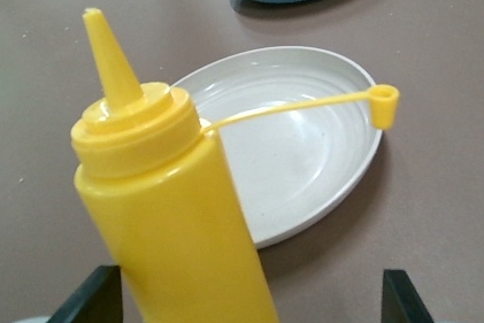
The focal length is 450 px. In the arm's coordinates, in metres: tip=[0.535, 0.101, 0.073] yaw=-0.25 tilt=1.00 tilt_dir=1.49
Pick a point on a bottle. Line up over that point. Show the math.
Bottle: at (153, 183)
Spot straight below the gripper: (256, 278)
Error right in the picture: about -0.007 m
Error up in the picture: about -0.007 m, after correcting for the viewing angle (in raw pixels, the point is above the landing spot)
Picture right, in the arm's axes = (cos(yaw), sin(yaw)) = (cos(-0.25), sin(-0.25)) = (0.969, -0.247)
Picture up, in the arm's axes = (-sin(yaw), cos(yaw)) = (0.247, 0.969)
Move = error right * picture right + error up * picture up = -0.007 * (0.969, -0.247) + (-0.007) * (0.247, 0.969) = (-0.009, -0.005) m
Target = tip + move = (0.535, 0.101) + (-0.009, -0.005) = (0.526, 0.096) m
Distance to move = sqrt((-0.009)^2 + (-0.005)^2) = 0.010 m
Lined up before the move (within 0.02 m)? 0.010 < 0.02, so yes
